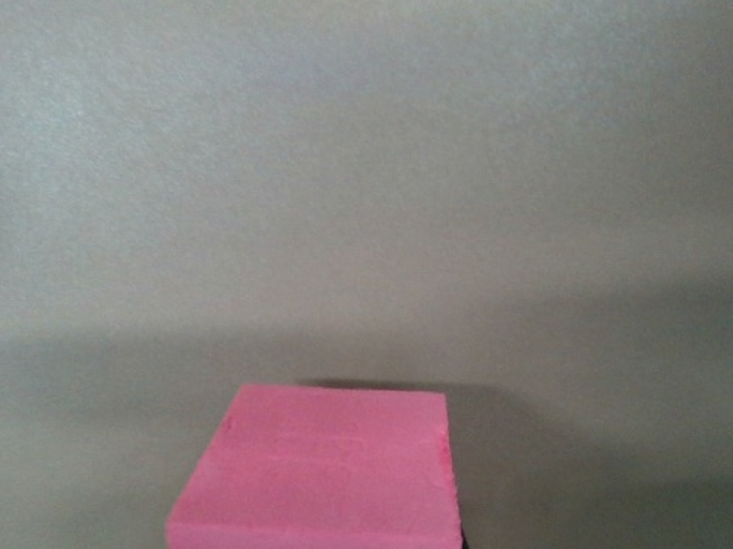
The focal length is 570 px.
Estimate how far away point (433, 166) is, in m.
0.170
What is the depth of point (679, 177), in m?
0.165
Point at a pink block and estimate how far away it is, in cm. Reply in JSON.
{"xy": [315, 536], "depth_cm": 11.0}
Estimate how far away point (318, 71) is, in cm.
16.6
